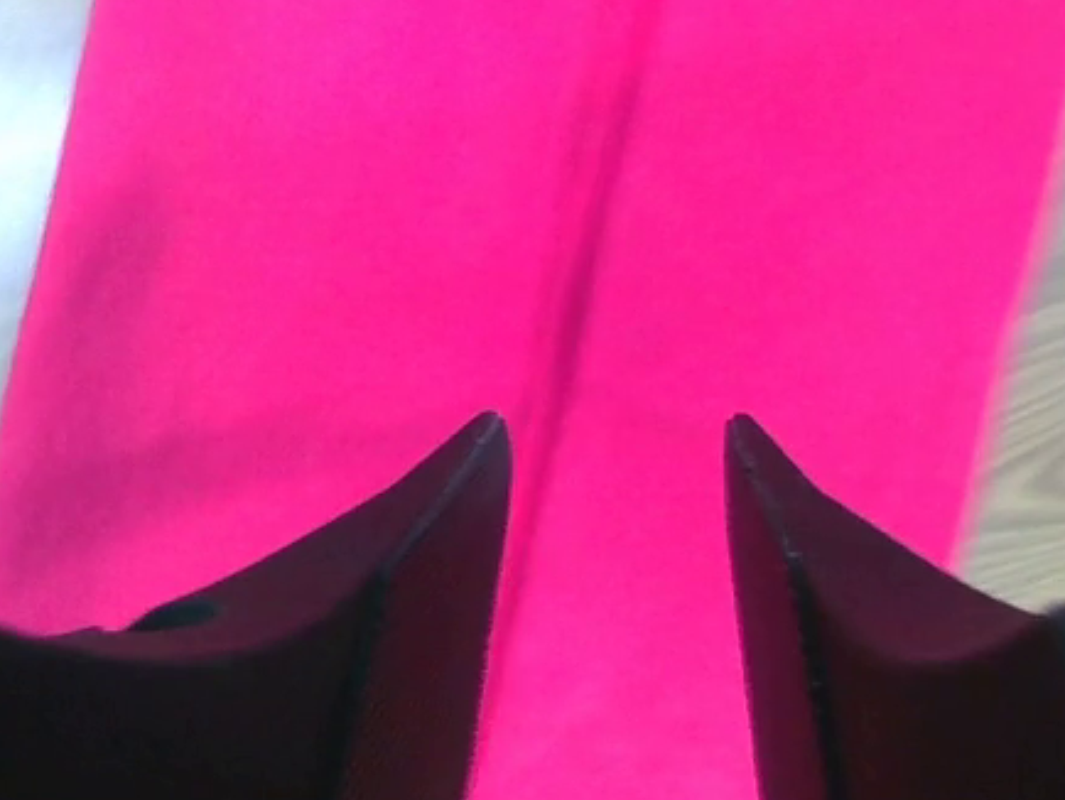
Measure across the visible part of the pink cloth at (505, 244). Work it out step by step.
True size ≈ 23.0 cm
Edges: (65, 155), (1003, 345)
Size in the image = √((1003 - 65)² + (345 - 155)²) = 957 px
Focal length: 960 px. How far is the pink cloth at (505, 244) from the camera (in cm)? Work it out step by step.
Depth = focal length · true size / size in the image = 960 · 23.0 / 957 = 23.1 cm
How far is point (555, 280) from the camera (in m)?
0.223
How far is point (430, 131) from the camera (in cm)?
21.0
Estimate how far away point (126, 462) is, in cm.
20.0
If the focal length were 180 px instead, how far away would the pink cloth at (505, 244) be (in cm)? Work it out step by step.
Depth = focal length · true size / size in the image = 180 · 23.0 / 957 = 4.3 cm
